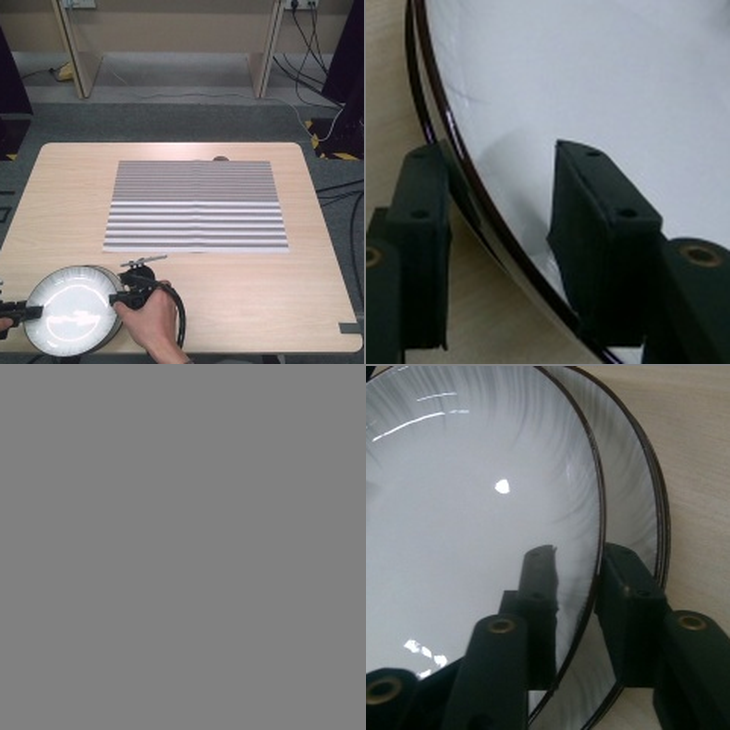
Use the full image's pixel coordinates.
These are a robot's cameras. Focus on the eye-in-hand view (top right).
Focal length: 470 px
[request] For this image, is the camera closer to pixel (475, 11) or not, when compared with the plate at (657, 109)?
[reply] Yes.
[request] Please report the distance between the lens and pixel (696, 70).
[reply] ~20.8 cm.
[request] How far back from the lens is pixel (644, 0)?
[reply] ~20.1 cm.
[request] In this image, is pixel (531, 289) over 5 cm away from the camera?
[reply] Yes.
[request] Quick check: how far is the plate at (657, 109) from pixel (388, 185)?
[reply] ~10.9 cm.
